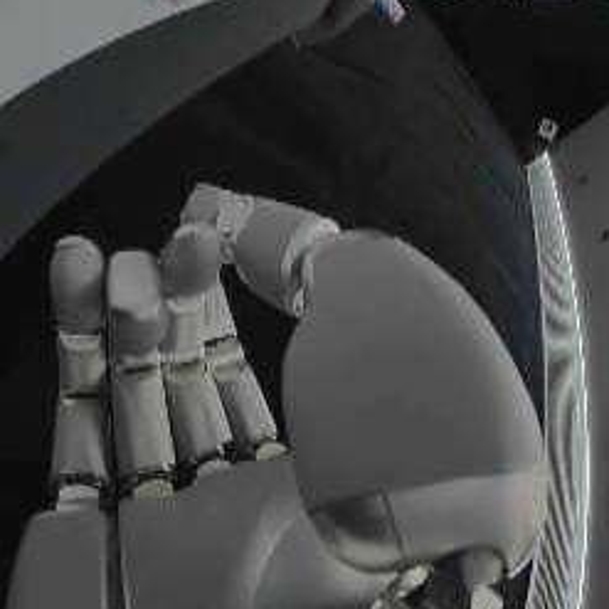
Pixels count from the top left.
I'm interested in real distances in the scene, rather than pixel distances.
> How far does pixel x=35, y=198 sit from pixel x=196, y=11? Roughly is fine.
Roughly 9 inches.
> Could you estimate how far pixel x=494, y=242 is from the camera? Roughly is fine.
Roughly 61 inches.
> Which lies at the greater depth: pixel x=437, y=237 or pixel x=35, y=198?
Pixel x=437, y=237.
> From this vantage point, how far off is pixel x=196, y=11? Roughly is fine.
Roughly 11 inches.
> pixel x=151, y=38 or pixel x=255, y=70 nearer to camera
Pixel x=151, y=38.
> Tell me the distance from the viewpoint to pixel x=521, y=48. Roughly is fine.
Roughly 81 inches.
> Calculate the distance from pixel x=151, y=38 to pixel x=255, y=70. Roughly is fine.
Roughly 32 inches.
